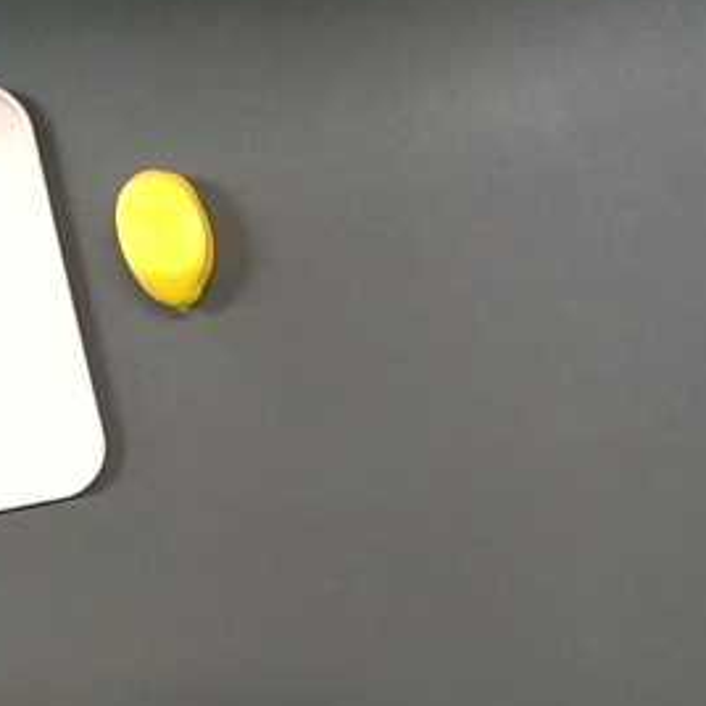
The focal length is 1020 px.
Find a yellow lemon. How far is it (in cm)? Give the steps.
Pixel: (162, 217)
Edge pixels: (144, 171), (189, 306)
Span in the image = √((189 - 144)² + (306 - 171)²) = 142 px
Physical span ≈ 8.5 cm
Distance = focal length · physical span / span in the image = 1020 · 8.5 / 142 = 61.1 cm
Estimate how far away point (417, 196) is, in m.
0.649
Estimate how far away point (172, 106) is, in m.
0.644
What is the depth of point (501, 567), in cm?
67.3
